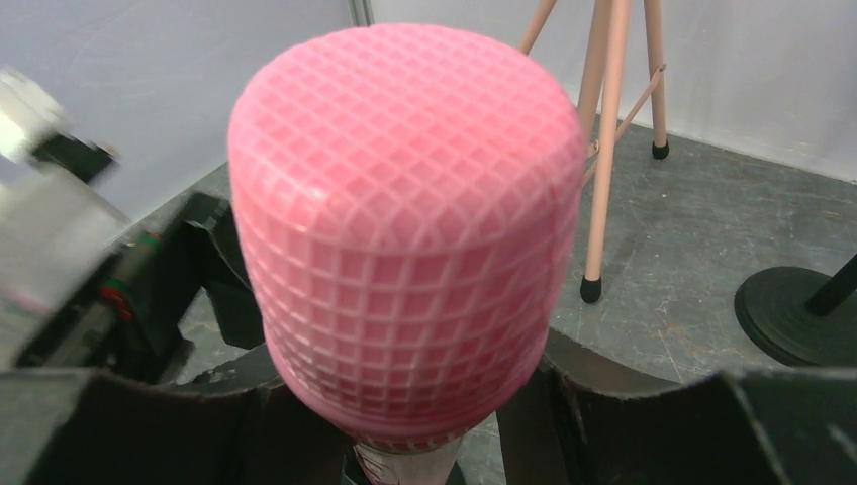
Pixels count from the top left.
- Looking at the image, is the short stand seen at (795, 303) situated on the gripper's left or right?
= right
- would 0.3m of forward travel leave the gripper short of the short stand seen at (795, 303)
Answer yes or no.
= No.
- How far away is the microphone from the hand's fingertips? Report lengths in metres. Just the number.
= 0.104
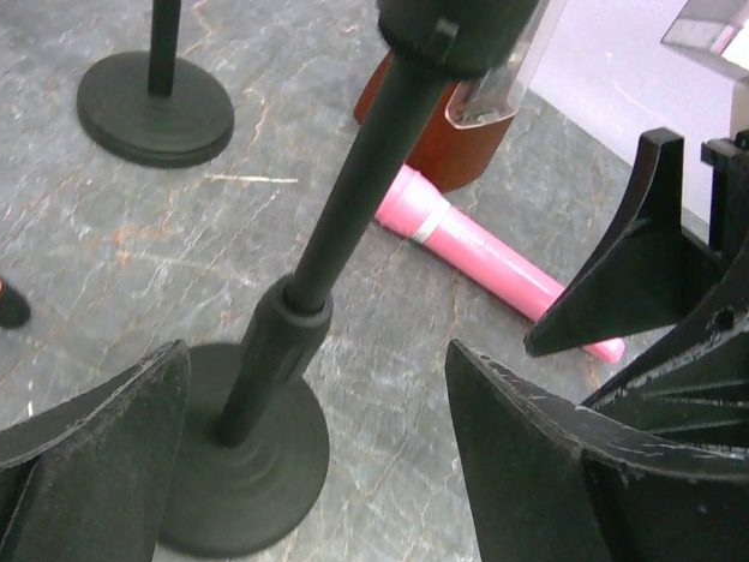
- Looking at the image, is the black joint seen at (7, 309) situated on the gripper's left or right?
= left
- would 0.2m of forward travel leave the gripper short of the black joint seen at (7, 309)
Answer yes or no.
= No.
